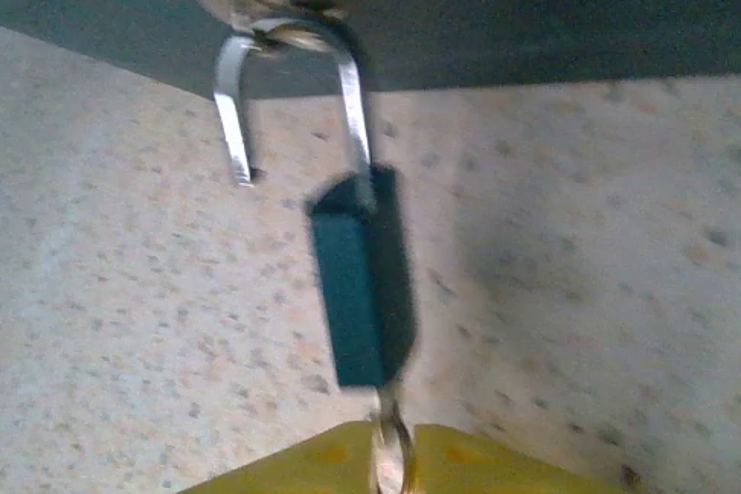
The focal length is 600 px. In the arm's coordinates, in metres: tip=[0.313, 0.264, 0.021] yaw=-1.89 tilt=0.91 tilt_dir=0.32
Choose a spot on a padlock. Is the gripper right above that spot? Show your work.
Padlock: pixel (356, 217)
Going straight down, the gripper lands at: (395, 453)
Gap right in the image: about 0.009 m (measured parallel to the ground, though from here the point appears left of the landing spot)
Gap up in the image: about 0.033 m
Image right, in the arm's axes = (cos(yaw), sin(yaw)) = (cos(-1.89), sin(-1.89)) = (-0.314, -0.949)
Image up, in the arm's axes = (-sin(yaw), cos(yaw)) = (0.949, -0.314)
Move = gap right * image right + gap up * image up = 0.009 * (-0.314, -0.949) + 0.033 * (0.949, -0.314) = (0.028, -0.019) m
Goal = tip + move = (0.313, 0.264) + (0.028, -0.019) = (0.341, 0.245) m
Length of the move = sqrt(0.028^2 + (-0.019)^2) = 0.034 m
Lined up (within 0.02 m)? 0.034 >= 0.02, so no
